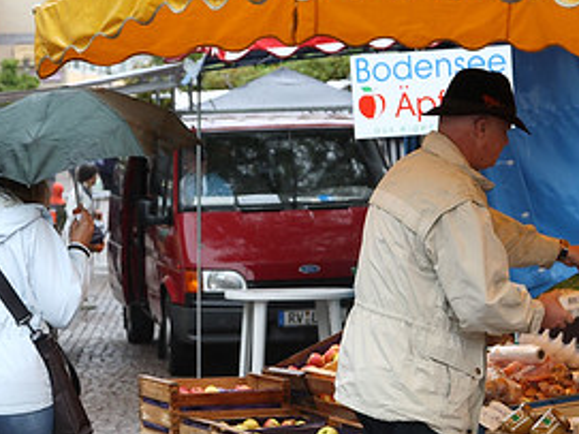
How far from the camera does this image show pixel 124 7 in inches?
257

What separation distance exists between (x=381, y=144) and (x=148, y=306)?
286cm

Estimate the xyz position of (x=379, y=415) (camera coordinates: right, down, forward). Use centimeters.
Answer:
(29, 65, 553)

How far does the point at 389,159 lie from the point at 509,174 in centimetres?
199

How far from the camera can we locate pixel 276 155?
15192 mm

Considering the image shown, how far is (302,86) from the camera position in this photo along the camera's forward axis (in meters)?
15.9

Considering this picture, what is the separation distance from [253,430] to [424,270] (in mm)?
2420

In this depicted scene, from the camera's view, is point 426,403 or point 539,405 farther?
point 539,405

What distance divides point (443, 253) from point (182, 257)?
9.10 m

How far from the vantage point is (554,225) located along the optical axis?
13484mm

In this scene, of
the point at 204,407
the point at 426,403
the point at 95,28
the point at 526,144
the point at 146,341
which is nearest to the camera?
the point at 426,403

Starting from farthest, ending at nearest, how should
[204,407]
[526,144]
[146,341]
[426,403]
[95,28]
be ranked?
[146,341] → [526,144] → [204,407] → [95,28] → [426,403]

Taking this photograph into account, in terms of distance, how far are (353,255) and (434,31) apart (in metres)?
6.42

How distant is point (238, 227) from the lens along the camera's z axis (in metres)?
14.5

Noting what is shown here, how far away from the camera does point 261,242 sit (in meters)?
14.5

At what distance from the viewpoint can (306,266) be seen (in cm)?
1448

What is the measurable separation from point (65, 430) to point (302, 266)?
27.8 ft

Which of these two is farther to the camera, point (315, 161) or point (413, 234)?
point (315, 161)

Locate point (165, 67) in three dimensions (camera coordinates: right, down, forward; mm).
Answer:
(-811, -977, 11102)

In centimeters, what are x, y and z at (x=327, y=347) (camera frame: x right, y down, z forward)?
(21, 72, 936)

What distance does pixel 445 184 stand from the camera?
551cm

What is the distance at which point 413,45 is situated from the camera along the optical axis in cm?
817

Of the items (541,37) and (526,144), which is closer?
(541,37)
